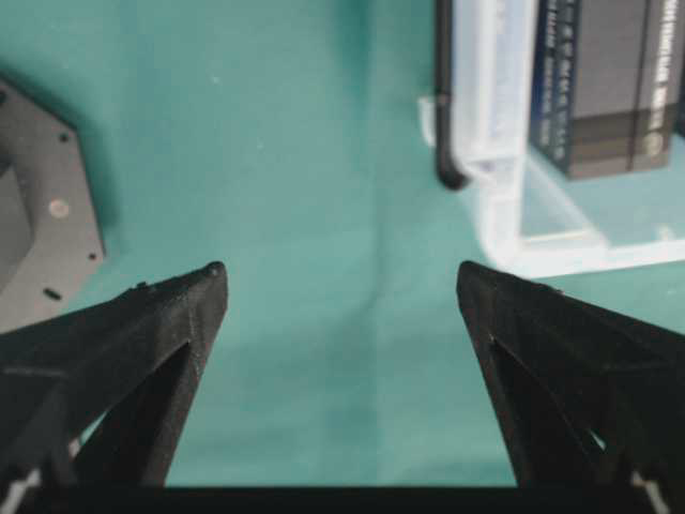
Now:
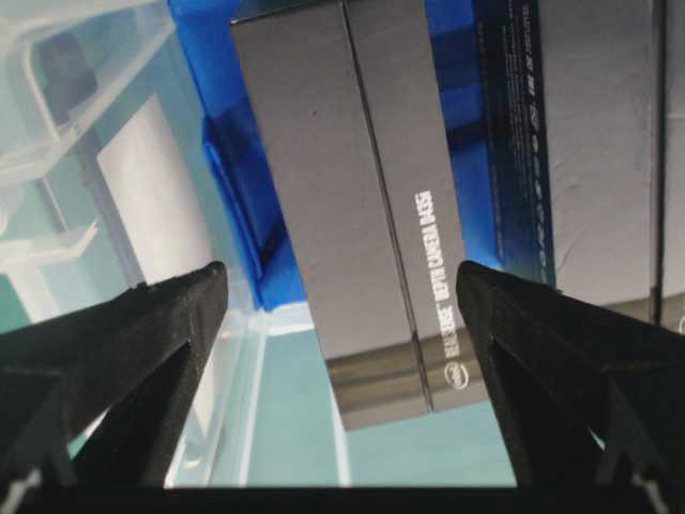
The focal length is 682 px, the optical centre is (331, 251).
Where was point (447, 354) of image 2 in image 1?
[652, 126]
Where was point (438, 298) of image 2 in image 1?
[659, 80]
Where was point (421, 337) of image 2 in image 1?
[639, 109]
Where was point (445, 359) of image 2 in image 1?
[649, 130]
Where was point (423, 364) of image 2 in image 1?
[634, 132]
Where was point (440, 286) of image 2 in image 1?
[662, 71]
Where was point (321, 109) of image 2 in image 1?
out of view
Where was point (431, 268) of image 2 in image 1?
[661, 56]
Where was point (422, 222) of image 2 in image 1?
[665, 20]
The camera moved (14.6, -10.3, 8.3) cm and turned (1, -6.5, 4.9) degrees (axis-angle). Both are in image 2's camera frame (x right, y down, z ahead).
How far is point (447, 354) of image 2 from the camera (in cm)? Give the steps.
Match in image 1: (652, 126)
Lens distortion: small
With the camera's turn undone = (652, 126) rotated by (-1, 6.5, -4.9) degrees = (738, 99)
Disparity in x = 738 - 447 = 291 px
Pixels from centre = 738 - 331 = 407 px
Depth = (focal length × move right - pixels from centre × move ahead) / disparity = (682 × 14.6 - 407 × 8.3) / 291 = (9957.2 - 3378.1) / 291 = 6579.1 / 291 = 22.6 cm
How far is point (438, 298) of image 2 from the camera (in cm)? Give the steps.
Match in image 1: (659, 80)
Lens distortion: small
With the camera's turn undone = (659, 80) rotated by (-1, 6.5, -4.9) degrees = (741, 50)
Disparity in x = 741 - 438 = 303 px
Pixels from centre = 741 - 331 = 410 px
Depth = (focal length × move right - pixels from centre × move ahead) / disparity = (682 × 14.6 - 410 × 8.3) / 303 = (9957.2 - 3403) / 303 = 6554.2 / 303 = 21.6 cm
